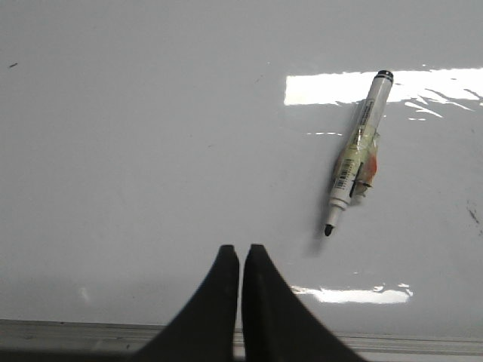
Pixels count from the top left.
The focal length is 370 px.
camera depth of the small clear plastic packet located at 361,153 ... 27.0cm
